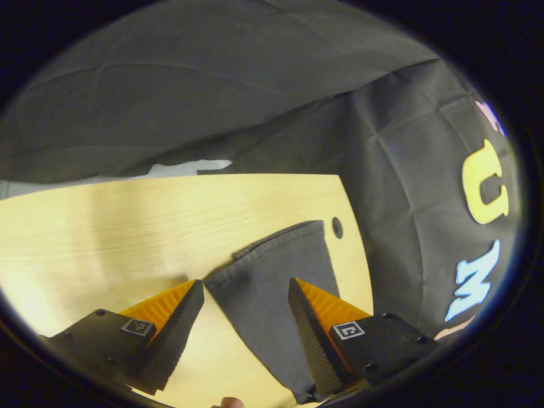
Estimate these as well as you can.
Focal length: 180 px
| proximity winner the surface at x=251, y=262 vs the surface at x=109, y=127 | surface at x=251, y=262 |
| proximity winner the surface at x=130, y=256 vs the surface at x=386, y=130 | surface at x=130, y=256 |
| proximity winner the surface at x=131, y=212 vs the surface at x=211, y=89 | surface at x=131, y=212 |
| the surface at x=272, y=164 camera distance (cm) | 120 |
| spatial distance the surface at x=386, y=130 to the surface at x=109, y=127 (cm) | 121 |
